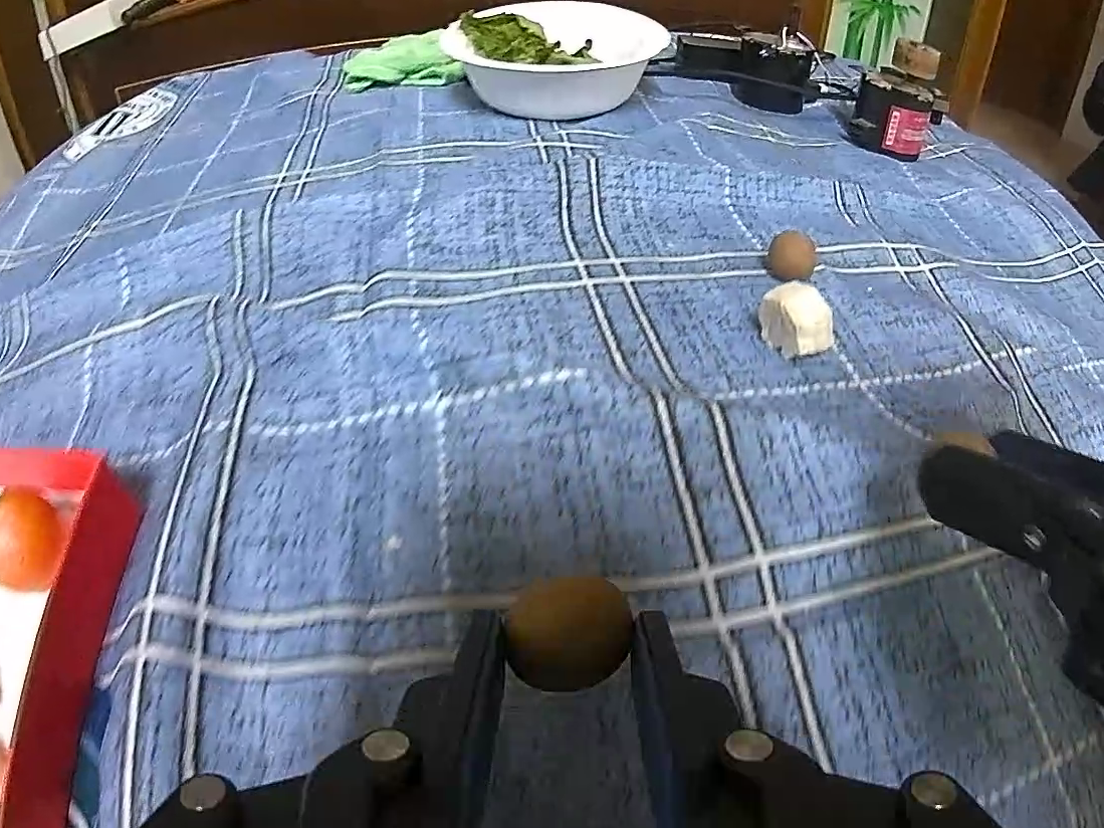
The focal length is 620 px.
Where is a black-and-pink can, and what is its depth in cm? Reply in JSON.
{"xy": [896, 122], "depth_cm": 32.8}
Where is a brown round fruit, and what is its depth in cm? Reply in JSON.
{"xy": [570, 631], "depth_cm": 11.2}
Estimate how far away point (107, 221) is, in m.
0.287
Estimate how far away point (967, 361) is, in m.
0.212
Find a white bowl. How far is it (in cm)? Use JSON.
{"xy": [565, 81], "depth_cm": 30.7}
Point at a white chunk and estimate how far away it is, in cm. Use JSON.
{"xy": [798, 321], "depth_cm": 19.5}
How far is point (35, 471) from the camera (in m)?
0.148
